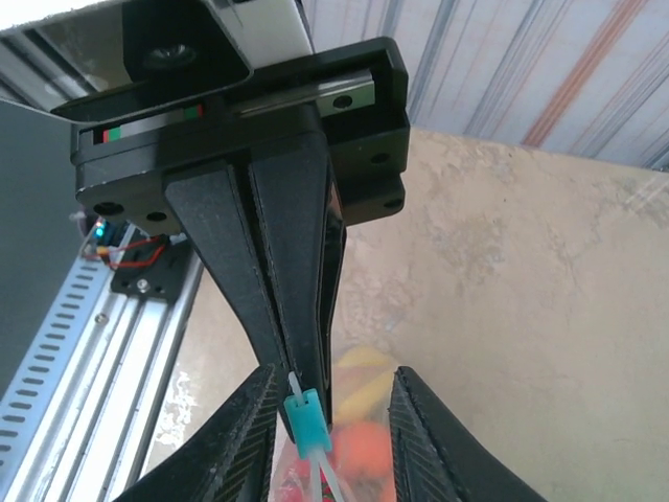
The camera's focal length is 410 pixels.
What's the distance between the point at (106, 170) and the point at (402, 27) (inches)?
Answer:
It's about 22.7 inches.
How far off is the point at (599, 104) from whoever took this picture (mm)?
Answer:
Somewhere near 644 millimeters.
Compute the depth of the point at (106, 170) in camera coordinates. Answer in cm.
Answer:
Close to 11.1 centimeters.
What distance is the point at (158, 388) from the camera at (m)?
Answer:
Its depth is about 0.386 meters.
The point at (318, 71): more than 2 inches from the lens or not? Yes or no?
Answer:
yes
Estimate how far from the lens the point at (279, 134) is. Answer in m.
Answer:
0.107 meters or so.
